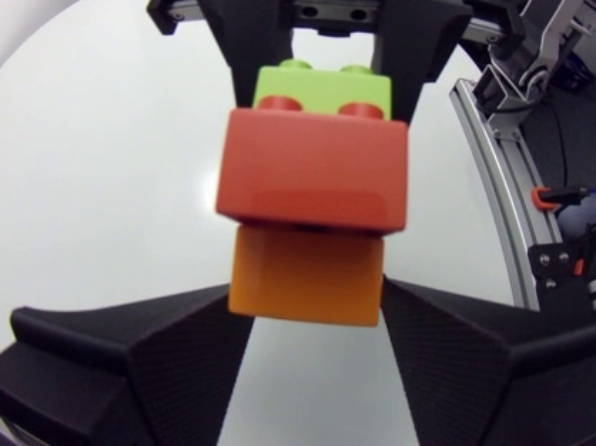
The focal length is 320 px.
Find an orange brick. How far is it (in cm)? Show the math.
Position in the image: (305, 274)
Edges: (232, 270), (380, 282)
Apparent size = sqrt((380 - 232)^2 + (282 - 270)^2) = 148 px
Physical size: about 3.1 cm
Distance from the camera = focal length * physical size / apparent size = 320 * 3.1 / 148 = 6.7 cm
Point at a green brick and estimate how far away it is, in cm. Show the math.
Position in the image: (324, 90)
Edges: (258, 82), (389, 94)
Apparent size = sqrt((389 - 258)^2 + (94 - 82)^2) = 132 px
Physical size: about 3.1 cm
Distance from the camera = focal length * physical size / apparent size = 320 * 3.1 / 132 = 7.5 cm
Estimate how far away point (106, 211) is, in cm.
29.2
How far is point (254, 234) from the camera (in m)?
0.067
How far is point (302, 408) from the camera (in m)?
0.236
